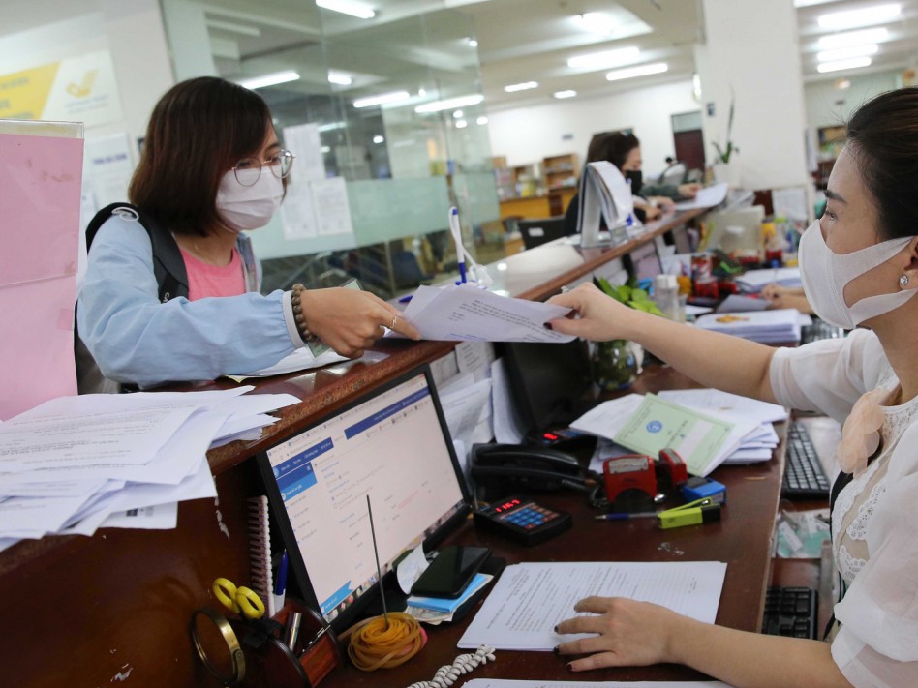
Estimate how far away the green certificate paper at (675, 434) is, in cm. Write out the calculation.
Edges: (631, 415), (728, 455)
True size across the view ≈ 21.7 cm
Size in the image = sqrt((728 - 631)^2 + (455 - 415)^2) = 105 px
Focal length ≈ 790 px
Distance from the camera = focal length * true size / size in the image = 790 * 21.7 / 105 = 163.3 cm
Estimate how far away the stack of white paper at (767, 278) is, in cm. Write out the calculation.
Edges: (736, 283), (800, 276)
True size across the view ≈ 27.3 cm
Size in the image = sqrt((800 - 736)^2 + (283 - 276)^2) = 64 px
Distance from the camera = focal length * true size / size in the image = 790 * 27.3 / 64 = 337.0 cm
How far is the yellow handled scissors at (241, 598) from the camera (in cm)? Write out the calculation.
Edges: (212, 586), (265, 612)
True size across the view ≈ 7.3 cm
Size in the image = sqrt((265 - 212)^2 + (612 - 586)^2) = 59 px
Distance from the camera = focal length * true size / size in the image = 790 * 7.3 / 59 = 97.7 cm
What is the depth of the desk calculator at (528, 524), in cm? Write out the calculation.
Edges: (479, 506), (559, 534)
True size across the view ≈ 14.7 cm
Size in the image = sqrt((559 - 479)^2 + (534 - 506)^2) = 85 px
Distance from the camera = focal length * true size / size in the image = 790 * 14.7 / 85 = 136.6 cm
